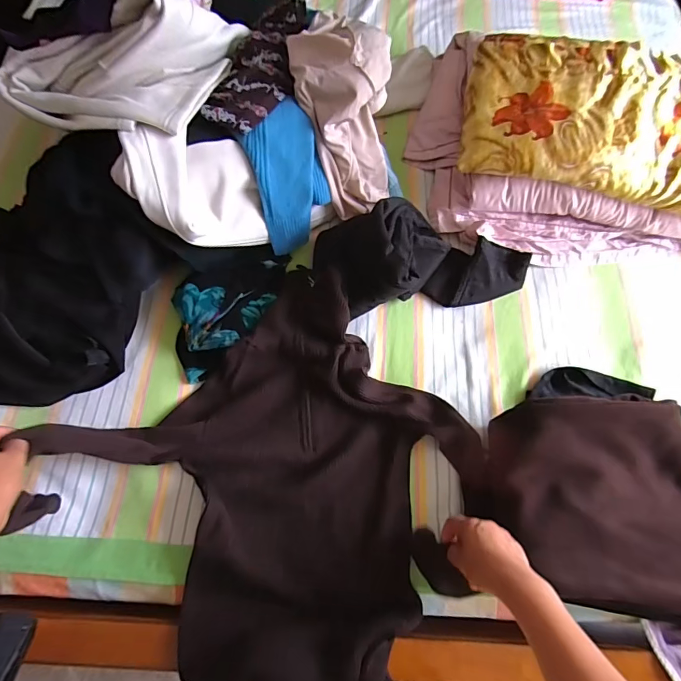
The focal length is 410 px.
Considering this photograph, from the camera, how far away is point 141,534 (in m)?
0.606

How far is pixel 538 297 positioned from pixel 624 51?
0.483 metres

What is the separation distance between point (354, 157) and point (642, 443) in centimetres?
65.0

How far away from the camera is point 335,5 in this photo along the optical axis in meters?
1.094

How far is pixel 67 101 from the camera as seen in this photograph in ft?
2.062

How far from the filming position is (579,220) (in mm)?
832

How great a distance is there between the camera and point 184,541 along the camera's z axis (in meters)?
0.608

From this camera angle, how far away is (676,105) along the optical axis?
2.469 ft

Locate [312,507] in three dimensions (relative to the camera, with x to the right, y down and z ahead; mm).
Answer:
(-42, 252, 622)

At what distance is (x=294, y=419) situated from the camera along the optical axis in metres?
0.674

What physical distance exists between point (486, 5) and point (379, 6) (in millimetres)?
285

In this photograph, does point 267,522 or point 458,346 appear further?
point 458,346

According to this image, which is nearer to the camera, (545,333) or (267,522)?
(267,522)

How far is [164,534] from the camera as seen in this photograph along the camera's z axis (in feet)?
2.003

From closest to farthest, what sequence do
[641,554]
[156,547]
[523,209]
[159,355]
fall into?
[641,554] → [156,547] → [159,355] → [523,209]

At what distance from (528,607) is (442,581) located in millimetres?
182

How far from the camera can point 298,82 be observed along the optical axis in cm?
67.3

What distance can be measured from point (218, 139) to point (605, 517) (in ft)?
2.624

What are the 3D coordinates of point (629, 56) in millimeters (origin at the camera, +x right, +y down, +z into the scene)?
(545, -536, 767)

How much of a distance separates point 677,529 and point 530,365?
0.976ft

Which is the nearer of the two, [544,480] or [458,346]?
[544,480]

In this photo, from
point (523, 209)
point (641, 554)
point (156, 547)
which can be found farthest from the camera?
point (523, 209)

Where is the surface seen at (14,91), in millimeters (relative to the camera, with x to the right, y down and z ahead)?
(-527, -403, 662)
